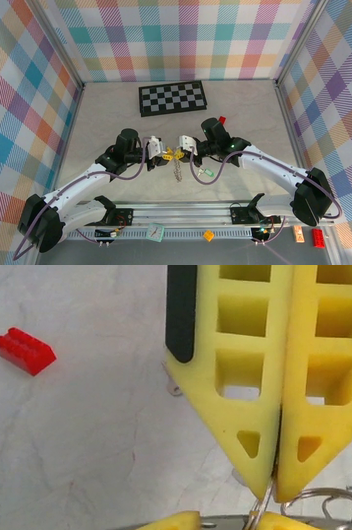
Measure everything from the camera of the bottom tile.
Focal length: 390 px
Input: How far does the small red block at (24, 351) lie from the point of view of this shot?
1: 34 inches 2: 16 inches
Output: 2
Input: Before the grasp: does the small red block at (24, 351) fit within a 2 inches grip aperture?
1: Yes 2: No
Output: 1
